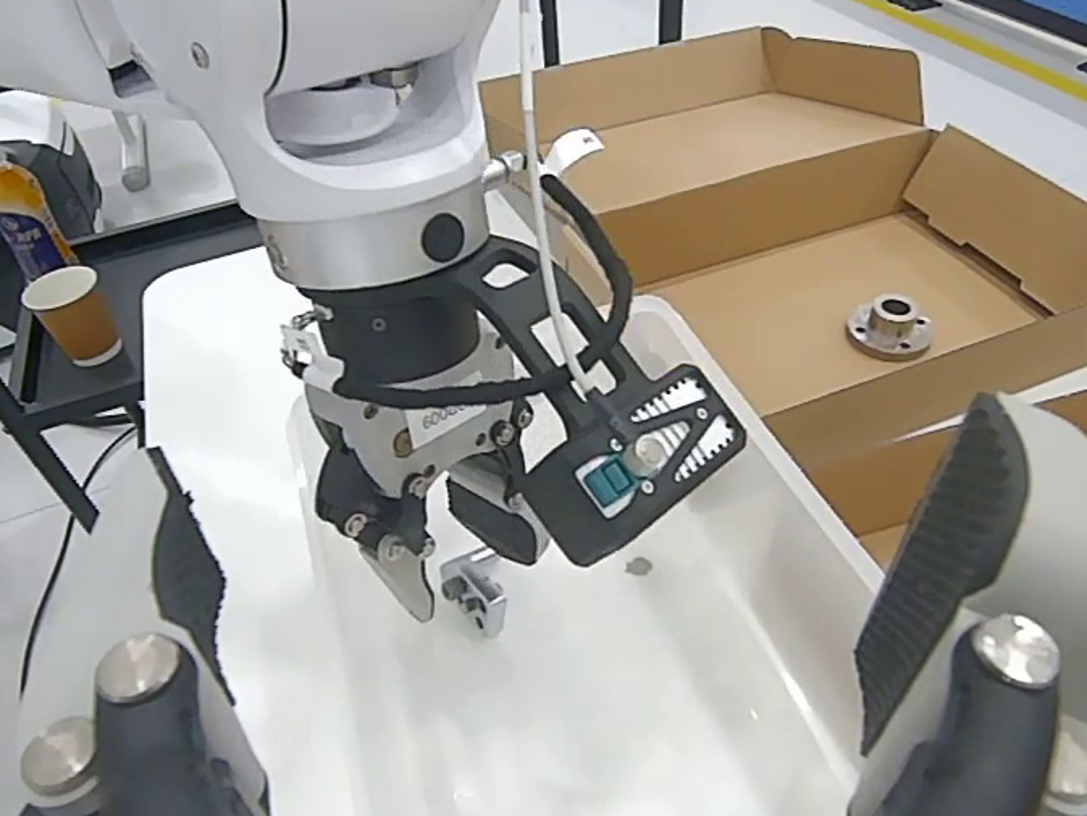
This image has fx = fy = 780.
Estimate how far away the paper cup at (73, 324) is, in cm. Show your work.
Physical size ≈ 11.7 cm
Edges: (51, 269), (90, 365)
Size in pixels = √((90 − 51)² + (365 − 269)²) = 104 px
Depth = focal length × physical size / size in pixels = 780 × 11.7 / 104 = 87.8 cm
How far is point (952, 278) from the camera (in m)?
0.53
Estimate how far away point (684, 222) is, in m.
0.55
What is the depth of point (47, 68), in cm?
23.5
